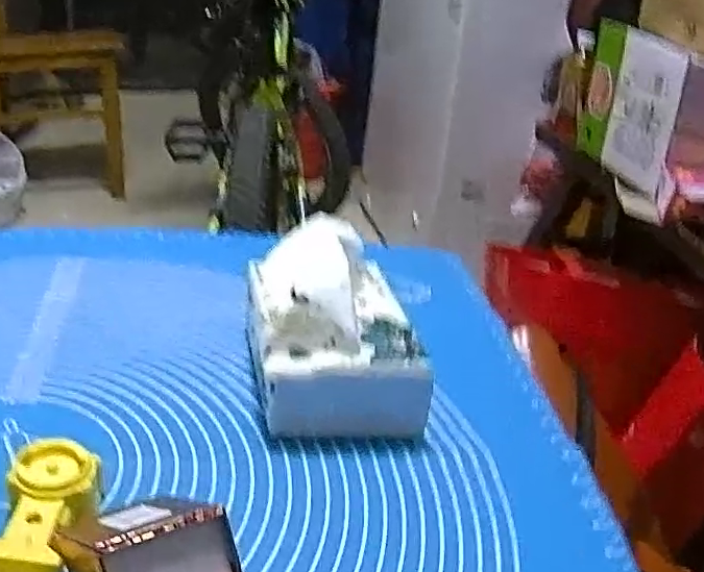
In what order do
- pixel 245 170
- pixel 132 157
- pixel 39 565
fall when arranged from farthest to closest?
pixel 132 157 > pixel 245 170 > pixel 39 565

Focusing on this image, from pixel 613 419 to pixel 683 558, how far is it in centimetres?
23.3

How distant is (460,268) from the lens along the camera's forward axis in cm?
70.4

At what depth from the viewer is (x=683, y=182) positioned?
0.95 metres

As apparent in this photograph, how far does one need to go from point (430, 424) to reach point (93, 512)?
21.1 centimetres

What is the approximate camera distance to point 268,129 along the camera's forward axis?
990 millimetres

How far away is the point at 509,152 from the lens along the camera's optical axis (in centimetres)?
156.2

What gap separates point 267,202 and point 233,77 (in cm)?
108.5

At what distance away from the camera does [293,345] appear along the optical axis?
0.43 meters

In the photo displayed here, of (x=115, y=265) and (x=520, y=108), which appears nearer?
(x=115, y=265)

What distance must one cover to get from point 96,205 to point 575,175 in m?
1.28

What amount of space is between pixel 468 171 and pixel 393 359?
1.22m

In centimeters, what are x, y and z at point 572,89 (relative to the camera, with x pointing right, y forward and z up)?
(38.7, 130.5, 35.8)

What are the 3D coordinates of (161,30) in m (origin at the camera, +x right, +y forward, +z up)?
(-0.747, 3.130, 1.115)

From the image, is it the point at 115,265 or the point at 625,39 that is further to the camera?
the point at 625,39

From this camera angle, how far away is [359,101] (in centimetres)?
220.8

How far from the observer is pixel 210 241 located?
2.231ft

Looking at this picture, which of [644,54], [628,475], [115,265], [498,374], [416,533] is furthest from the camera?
[644,54]

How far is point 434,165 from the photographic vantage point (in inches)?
64.64

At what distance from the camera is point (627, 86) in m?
1.09

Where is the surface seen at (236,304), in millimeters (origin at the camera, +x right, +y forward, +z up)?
(-86, 579, -14)

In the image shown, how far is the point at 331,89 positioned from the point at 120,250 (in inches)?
66.09
